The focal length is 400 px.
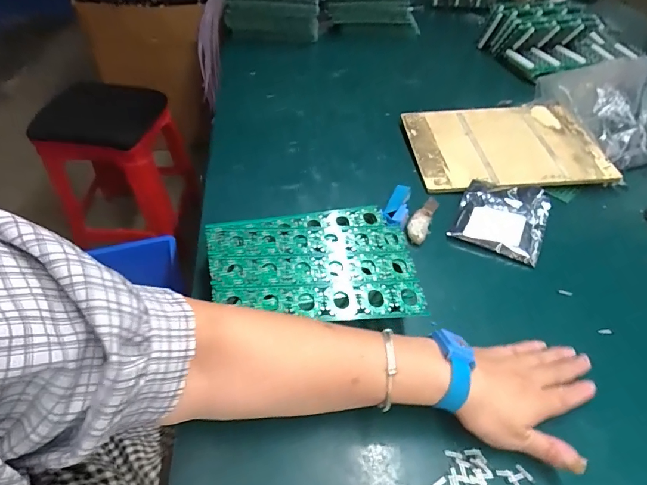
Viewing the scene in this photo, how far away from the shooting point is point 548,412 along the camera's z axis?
13.69 inches

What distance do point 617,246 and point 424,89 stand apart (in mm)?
592

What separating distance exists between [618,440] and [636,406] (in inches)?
1.88

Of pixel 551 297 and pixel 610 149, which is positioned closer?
pixel 551 297

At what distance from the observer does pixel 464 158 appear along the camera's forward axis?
0.654m

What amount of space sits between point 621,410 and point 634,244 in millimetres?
266

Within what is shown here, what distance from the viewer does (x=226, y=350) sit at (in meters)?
0.289

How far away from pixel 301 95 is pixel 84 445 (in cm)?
74.4

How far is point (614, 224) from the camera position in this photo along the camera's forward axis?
1.894 ft

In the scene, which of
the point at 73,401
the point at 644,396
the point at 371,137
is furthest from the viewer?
the point at 371,137

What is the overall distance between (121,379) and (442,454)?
0.279 meters

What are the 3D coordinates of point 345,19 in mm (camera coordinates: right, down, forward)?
(65, -650, 1156)

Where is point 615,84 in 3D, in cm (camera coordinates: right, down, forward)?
(52.7, -28.5, 71.6)

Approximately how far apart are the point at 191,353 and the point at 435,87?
3.056 ft

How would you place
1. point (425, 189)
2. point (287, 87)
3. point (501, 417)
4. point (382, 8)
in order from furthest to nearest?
point (382, 8) > point (287, 87) > point (425, 189) > point (501, 417)

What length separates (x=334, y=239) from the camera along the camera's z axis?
447 millimetres

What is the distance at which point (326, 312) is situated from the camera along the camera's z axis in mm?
377

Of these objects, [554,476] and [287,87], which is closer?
[554,476]

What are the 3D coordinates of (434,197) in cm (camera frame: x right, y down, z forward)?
(16.7, -6.8, 59.7)

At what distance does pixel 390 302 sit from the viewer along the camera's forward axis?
1.274 ft

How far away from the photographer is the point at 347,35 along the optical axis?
1.104 metres

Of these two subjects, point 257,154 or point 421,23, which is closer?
point 257,154

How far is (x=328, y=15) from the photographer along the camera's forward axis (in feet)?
3.801
